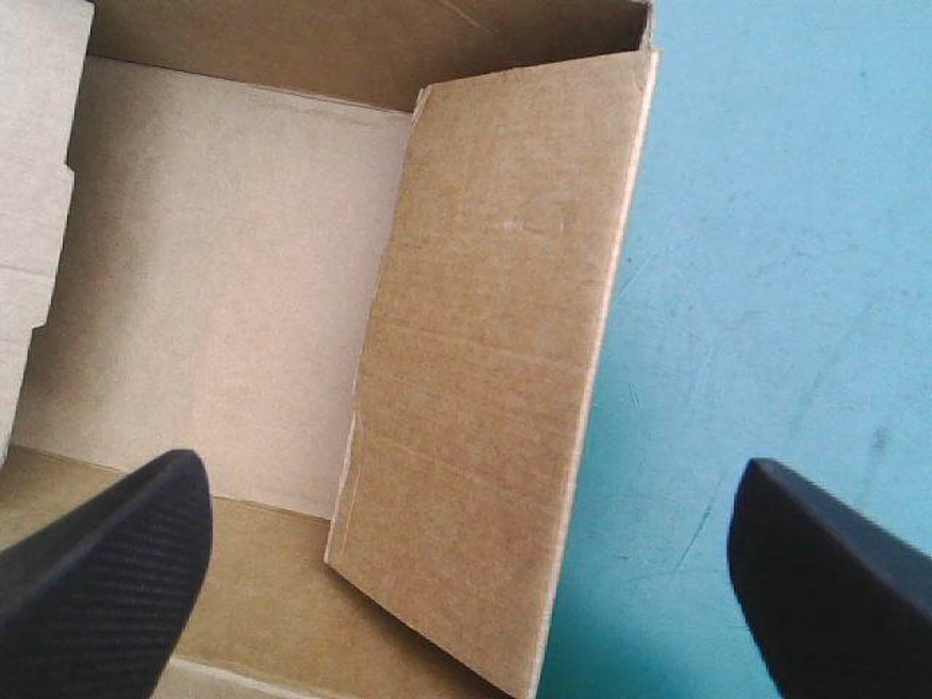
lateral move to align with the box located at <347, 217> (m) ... left by 0.052
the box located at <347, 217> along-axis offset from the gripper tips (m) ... 0.201
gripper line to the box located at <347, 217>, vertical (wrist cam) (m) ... up by 0.003
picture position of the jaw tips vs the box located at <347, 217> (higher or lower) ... lower
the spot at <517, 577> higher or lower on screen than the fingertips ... lower
